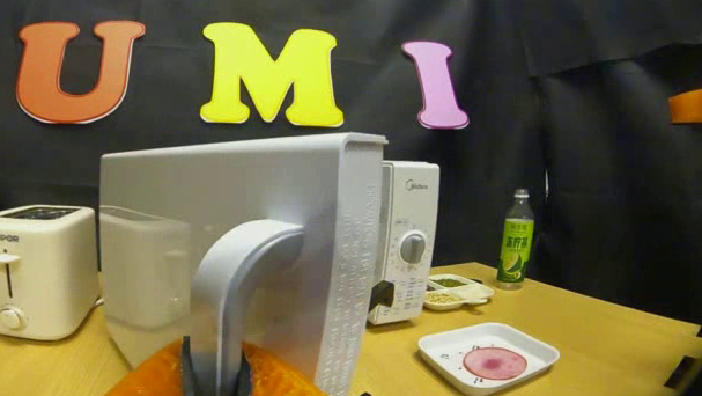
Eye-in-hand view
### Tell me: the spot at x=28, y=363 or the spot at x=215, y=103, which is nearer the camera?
The spot at x=28, y=363

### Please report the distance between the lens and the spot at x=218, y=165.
Approx. 16.3 cm

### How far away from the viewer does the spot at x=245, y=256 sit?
Approx. 11.3 cm

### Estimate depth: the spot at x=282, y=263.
Approx. 12.6 cm

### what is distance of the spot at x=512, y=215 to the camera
Approx. 66.9 cm

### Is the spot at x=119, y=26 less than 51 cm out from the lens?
No

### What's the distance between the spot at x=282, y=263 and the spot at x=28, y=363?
Approx. 33.0 cm

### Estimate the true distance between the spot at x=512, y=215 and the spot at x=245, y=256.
Approx. 65.8 cm

